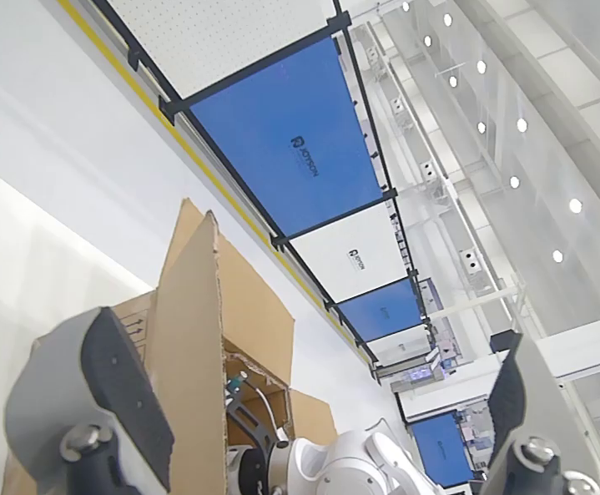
[request] How far away from the viewer does the box located at (193, 380) sit? Use m.
[reply] ~0.25 m.
[request] What is the direct line distance between the box located at (193, 380) and the spot at (437, 454)? Use m.
[reply] ~6.36 m.
[request] Give the 3D distance separating the spot at (411, 157) and the spot at (166, 88). Use m.
[reply] ~6.11 m.
[request] Measure how far the spot at (463, 108) and the spot at (147, 146) are from each other. Use m.
[reply] ~7.55 m.
